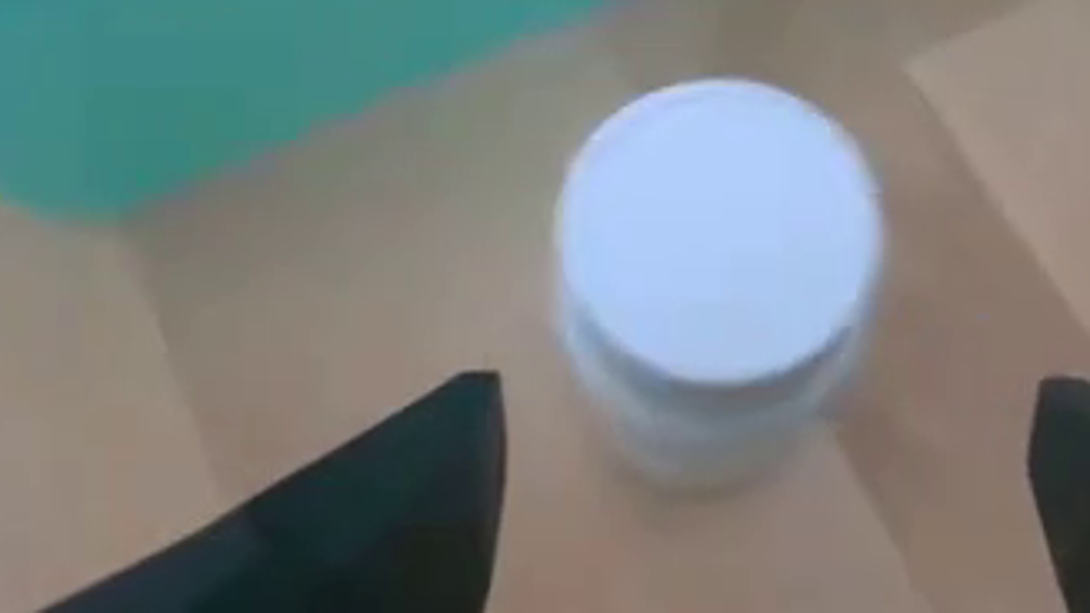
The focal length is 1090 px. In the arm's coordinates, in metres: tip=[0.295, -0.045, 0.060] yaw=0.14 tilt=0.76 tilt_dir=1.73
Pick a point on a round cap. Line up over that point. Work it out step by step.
Round cap: pixel (718, 204)
Going straight down, the gripper lands at: (741, 546)
Error right in the image ≈ -0.005 m
Error up in the image ≈ 0.025 m
Image right, in the arm's axes = (cos(yaw), sin(yaw)) = (cos(0.14), sin(0.14)) = (0.990, 0.140)
Image up, in the arm's axes = (-sin(yaw), cos(yaw)) = (-0.140, 0.990)
Move = error right · image right + error up · image up = -0.005 · (0.990, 0.140) + 0.025 · (-0.140, 0.990) = (-0.008, 0.024) m
Target = tip + move = (0.295, -0.045) + (-0.008, 0.024) = (0.287, -0.021) m
Length of the move = √((-0.008)² + 0.024²) = 0.025 m
Lined up before the move (within 0.02 m)? 0.025 ≥ 0.02, so no
